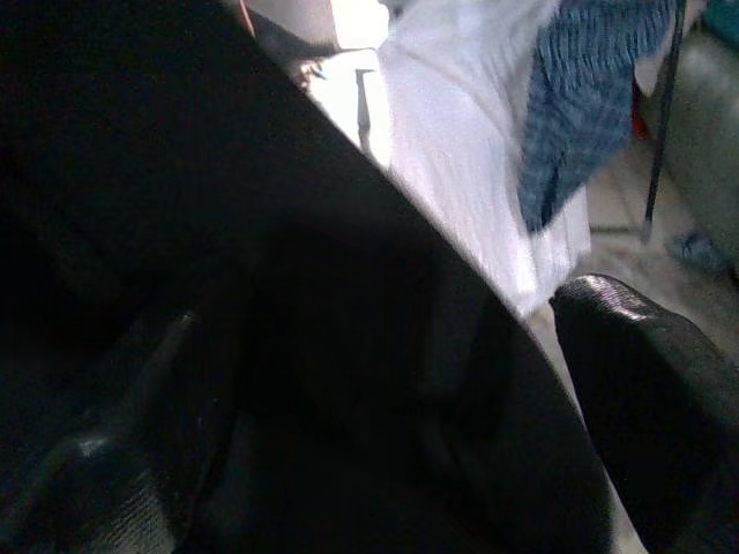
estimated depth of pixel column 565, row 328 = 10 cm
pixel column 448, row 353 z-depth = 11 cm
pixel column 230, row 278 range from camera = 9 cm
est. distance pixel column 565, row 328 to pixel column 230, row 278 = 7 cm
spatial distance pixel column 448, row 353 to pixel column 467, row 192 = 70 cm
